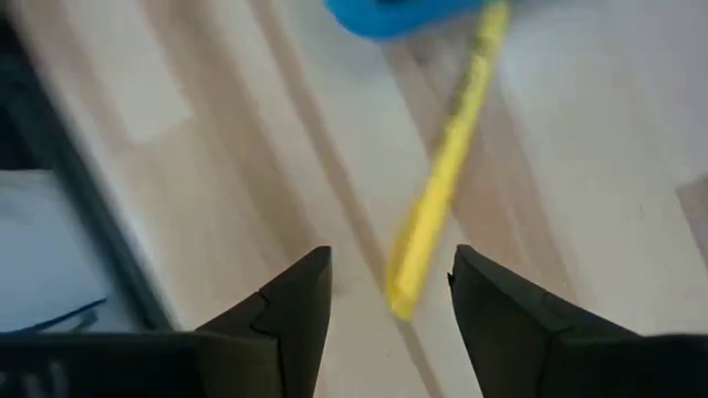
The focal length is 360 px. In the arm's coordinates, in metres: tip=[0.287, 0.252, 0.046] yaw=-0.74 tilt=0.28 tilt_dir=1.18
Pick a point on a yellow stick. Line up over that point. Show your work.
Yellow stick: at (406, 269)
Spot straight below the gripper: (389, 231)
Offset right in the picture ~ 0.008 m
Offset up in the picture ~ -0.016 m
Picture right, in the arm's axes = (cos(yaw), sin(yaw)) = (cos(-0.74), sin(-0.74)) = (0.738, -0.674)
Picture up, in the arm's axes = (-sin(yaw), cos(yaw)) = (0.674, 0.738)
Move = offset right * picture right + offset up * picture up = 0.008 * (0.738, -0.674) + (-0.016) * (0.674, 0.738) = (-0.005, -0.017) m
Target = tip + move = (0.287, 0.252) + (-0.005, -0.017) = (0.282, 0.235) m
Distance to move = sqrt((-0.005)**2 + (-0.017)**2) = 0.018 m
Lined up before moving (within 0.02 m)? 0.018 < 0.02, so yes
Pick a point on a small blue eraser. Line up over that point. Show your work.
Small blue eraser: at (374, 18)
Spot straight below the gripper: (389, 231)
Offset right in the picture ~ -0.005 m
Offset up in the picture ~ 0.082 m
Picture right, in the arm's axes = (cos(yaw), sin(yaw)) = (cos(-0.74), sin(-0.74)) = (0.738, -0.674)
Picture up, in the arm's axes = (-sin(yaw), cos(yaw)) = (0.674, 0.738)
Move = offset right * picture right + offset up * picture up = -0.005 * (0.738, -0.674) + 0.082 * (0.674, 0.738) = (0.052, 0.064) m
Target = tip + move = (0.287, 0.252) + (0.052, 0.064) = (0.339, 0.316) m
Distance to move = sqrt(0.052**2 + 0.064**2) = 0.082 m
Lined up before moving (within 0.02 m)? 0.082 >= 0.02, so no
